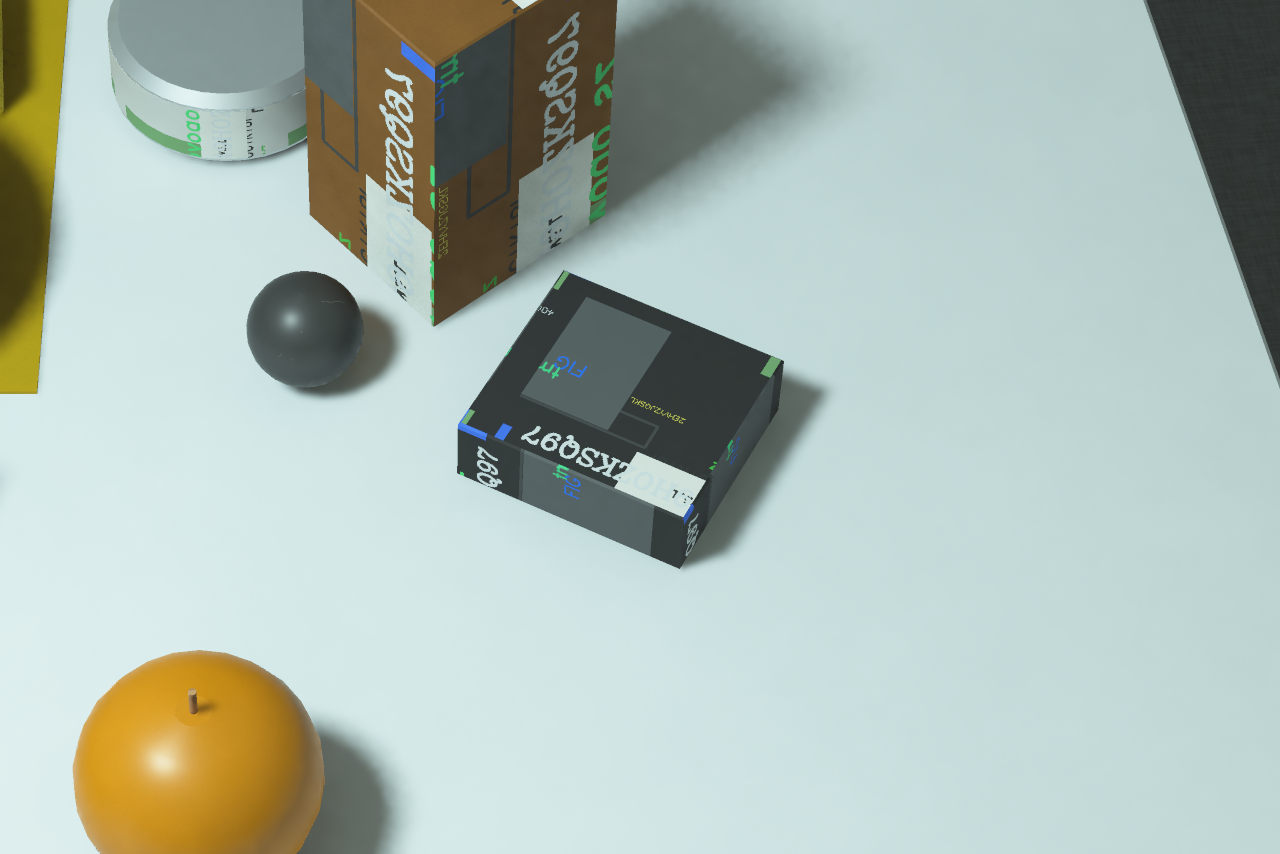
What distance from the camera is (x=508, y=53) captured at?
1252 mm

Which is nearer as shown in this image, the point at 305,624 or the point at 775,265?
the point at 305,624

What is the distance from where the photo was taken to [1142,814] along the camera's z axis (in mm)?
1220

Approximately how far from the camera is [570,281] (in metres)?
1.309

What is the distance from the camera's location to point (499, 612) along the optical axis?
1.257m

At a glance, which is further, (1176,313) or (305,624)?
(1176,313)

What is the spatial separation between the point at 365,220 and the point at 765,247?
14.4 cm

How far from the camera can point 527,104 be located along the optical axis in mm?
1281

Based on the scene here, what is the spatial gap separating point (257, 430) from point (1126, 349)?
0.999 feet

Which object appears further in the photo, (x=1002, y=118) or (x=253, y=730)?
(x=1002, y=118)

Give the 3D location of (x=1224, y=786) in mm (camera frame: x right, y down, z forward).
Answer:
(188, 116, 1228)

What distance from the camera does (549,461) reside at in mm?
1261

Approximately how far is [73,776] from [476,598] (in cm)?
16.1

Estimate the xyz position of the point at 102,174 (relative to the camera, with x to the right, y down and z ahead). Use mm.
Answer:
(-192, -90, 1367)

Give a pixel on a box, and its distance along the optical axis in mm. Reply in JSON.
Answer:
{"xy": [620, 418], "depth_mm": 1273}

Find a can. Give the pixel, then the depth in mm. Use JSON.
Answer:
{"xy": [211, 74], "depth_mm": 1352}

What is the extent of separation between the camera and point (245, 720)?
3.755 feet

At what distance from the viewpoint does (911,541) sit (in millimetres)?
1283

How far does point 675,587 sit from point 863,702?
75 millimetres
